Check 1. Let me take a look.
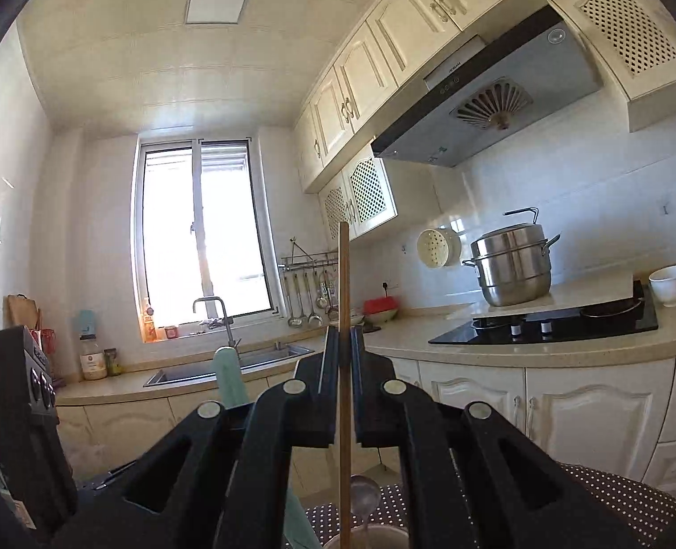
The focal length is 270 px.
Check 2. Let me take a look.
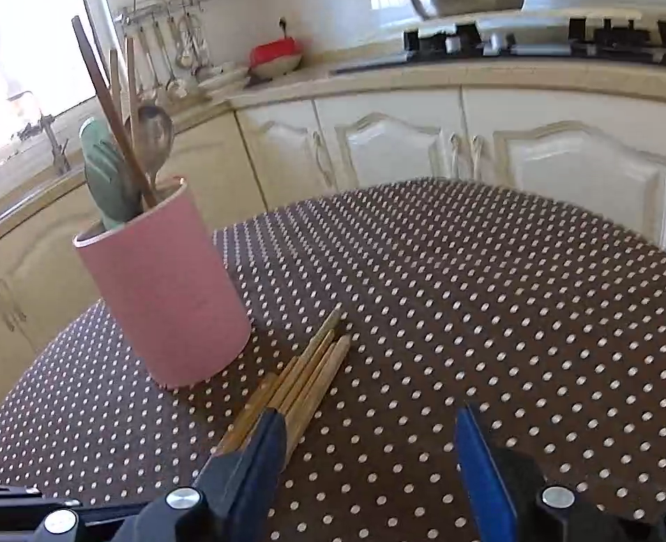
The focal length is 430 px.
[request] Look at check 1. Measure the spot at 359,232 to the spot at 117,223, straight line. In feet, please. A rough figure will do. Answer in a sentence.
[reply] My estimate is 5 ft.
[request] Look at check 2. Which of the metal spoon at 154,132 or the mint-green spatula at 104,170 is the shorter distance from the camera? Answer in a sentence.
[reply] Pretty sure it's the mint-green spatula.
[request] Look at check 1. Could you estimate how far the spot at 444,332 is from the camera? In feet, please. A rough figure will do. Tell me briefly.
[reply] Around 3 ft.
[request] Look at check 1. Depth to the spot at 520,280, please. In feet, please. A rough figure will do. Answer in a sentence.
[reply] The depth is 2 ft.
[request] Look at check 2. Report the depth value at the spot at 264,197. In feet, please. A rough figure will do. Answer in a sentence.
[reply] The camera is 4 ft from the spot at 264,197.
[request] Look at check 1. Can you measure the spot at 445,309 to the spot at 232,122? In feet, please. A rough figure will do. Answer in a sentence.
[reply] It comes to 6 ft.
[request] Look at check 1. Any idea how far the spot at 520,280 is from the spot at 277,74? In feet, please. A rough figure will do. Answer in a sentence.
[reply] That's roughly 5 ft.
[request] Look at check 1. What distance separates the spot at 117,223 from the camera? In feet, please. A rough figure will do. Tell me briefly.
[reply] About 4 ft.
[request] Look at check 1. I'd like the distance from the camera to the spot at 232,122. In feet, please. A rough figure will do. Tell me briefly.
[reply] About 5 ft from the camera.
